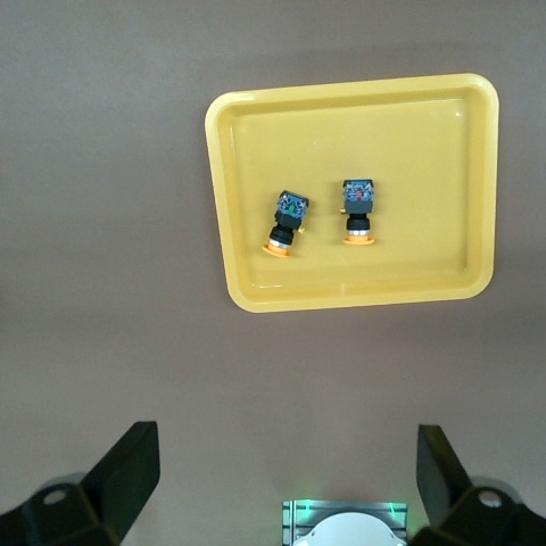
(1) the yellow tray at [456, 158], width
Solution: Around 33.6 centimetres across.
(2) Estimate the camera's range to the yellow tray at [456, 158].
Solution: I'd say 53.6 centimetres.
